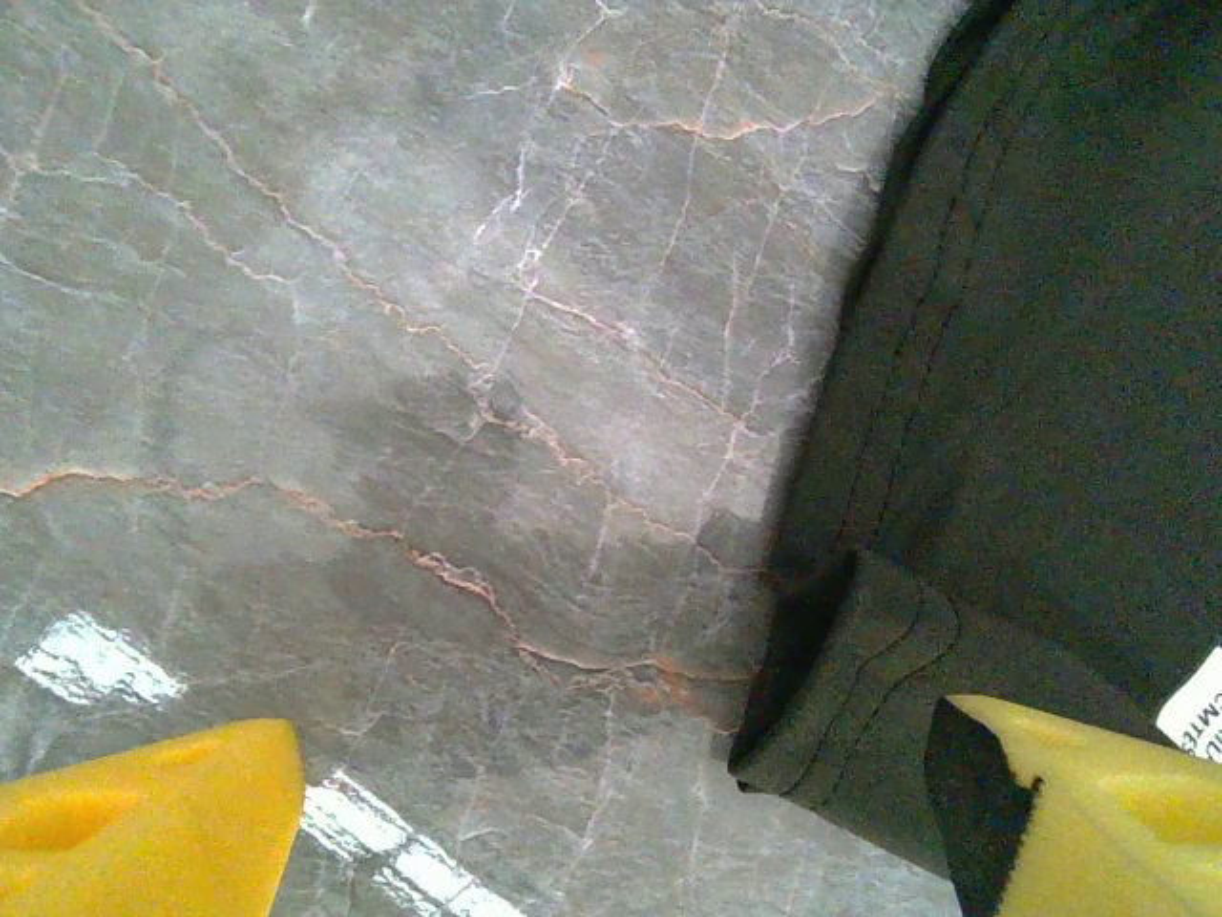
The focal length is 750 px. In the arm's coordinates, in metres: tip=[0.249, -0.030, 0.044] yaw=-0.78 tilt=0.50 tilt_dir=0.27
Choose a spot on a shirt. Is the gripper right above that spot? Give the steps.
Shirt: at (1032, 383)
Where the gripper would land: (556, 659)
Gap right in the image ≈ 0.096 m
Gap up in the image ≈ 0.048 m
Image right, in the arm's axes = (cos(yaw), sin(yaw)) = (cos(-0.78), sin(-0.78)) = (0.711, -0.703)
Image up, in the arm's axes = (-sin(yaw), cos(yaw)) = (0.703, 0.711)
Move = gap right × image right + gap up × image up = 0.096 × (0.711, -0.703) + 0.048 × (0.703, 0.711) = (0.102, -0.033) m
Target = tip + move = (0.249, -0.030) + (0.102, -0.033) = (0.351, -0.063) m
Distance to move = √(0.102² + (-0.033)²) = 0.107 m
Lined up (within 0.02 m)? 0.107 ≥ 0.02, so no
